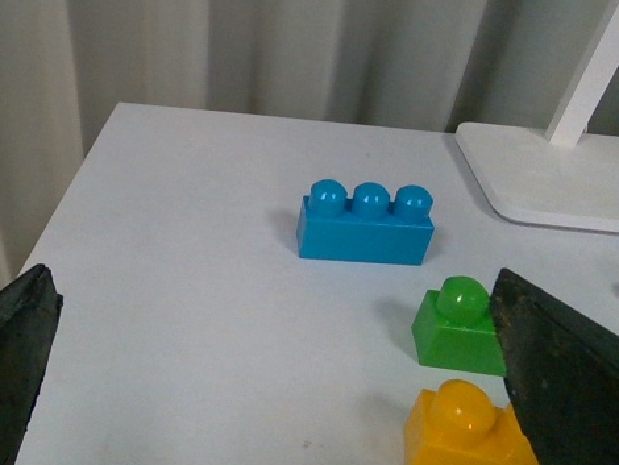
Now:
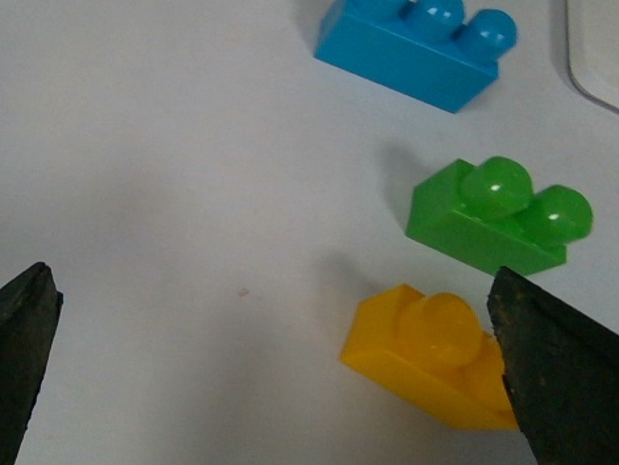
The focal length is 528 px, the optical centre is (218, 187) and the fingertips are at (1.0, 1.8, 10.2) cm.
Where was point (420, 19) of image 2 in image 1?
[361, 207]
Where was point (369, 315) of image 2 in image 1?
[410, 427]
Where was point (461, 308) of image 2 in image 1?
[469, 386]
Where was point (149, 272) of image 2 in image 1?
[227, 448]
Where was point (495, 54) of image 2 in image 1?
[424, 213]
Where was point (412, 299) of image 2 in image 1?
[433, 397]
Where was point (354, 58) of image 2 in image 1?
[328, 249]
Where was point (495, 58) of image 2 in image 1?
[425, 215]
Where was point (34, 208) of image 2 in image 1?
[127, 422]
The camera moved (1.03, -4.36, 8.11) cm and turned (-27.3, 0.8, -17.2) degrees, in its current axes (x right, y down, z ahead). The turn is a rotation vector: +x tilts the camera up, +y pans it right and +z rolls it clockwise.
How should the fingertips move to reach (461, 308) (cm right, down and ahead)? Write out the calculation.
Same point in image 1: (469, 386)
Lens distortion: small
With the camera's turn undone = (469, 386) rotated by (27.3, -0.8, 17.2) degrees = (411, 186)
Parallax in y = 186 - 308 = -122 px
Pixels from centre = 186 - 187 = -1 px
Depth = (focal length * move down - pixels from centre * move ahead) / parallax = (528 * (-4.36) - (-1) * 8.11) / (-122) = (-2302.08 - (-8.11)) / (-122) = -2293.97 / (-122) = 18.8 cm
Right of the camera = (x - centre x) * depth / focal length = (461 - 218) * 18.8 / 528 = 8.7 cm
Down from the camera = (y - centre y) * depth / focal length = (308 - 187) * 18.8 / 528 = 4.3 cm
Offset = (right, down, depth) - fingertips = (8.7, 4.3, 18.8) - (1.0, 1.8, 10.2) = (7.7, 2.5, 8.6) cm
Is that point where the fingertips would close? no
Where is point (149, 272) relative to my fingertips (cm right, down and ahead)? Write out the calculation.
Same point in image 1: (227, 448)
Lens distortion: small
With the camera's turn undone = (227, 448) rotated by (27.3, -0.8, 17.2) degrees = (185, 172)
Parallax in y = 172 - 272 = -100 px
Pixels from centre = 172 - 187 = -15 px
Depth = (focal length * move down - pixels from centre * move ahead) / parallax = (528 * (-4.36) - (-15) * 8.11) / (-100) = (-2302.08 - (-121.65)) / (-100) = -2180.43 / (-100) = 21.8 cm
Right of the camera = (x - centre x) * depth / focal length = (149 - 218) * 21.8 / 528 = -2.8 cm
Down from the camera = (y - centre y) * depth / focal length = (272 - 187) * 21.8 / 528 = 3.5 cm
Offset = (right, down, depth) - fingertips = (-2.8, 3.5, 21.8) - (1.0, 1.8, 10.2) = (-3.8, 1.7, 11.6) cm
Is that point where the fingertips would close? no
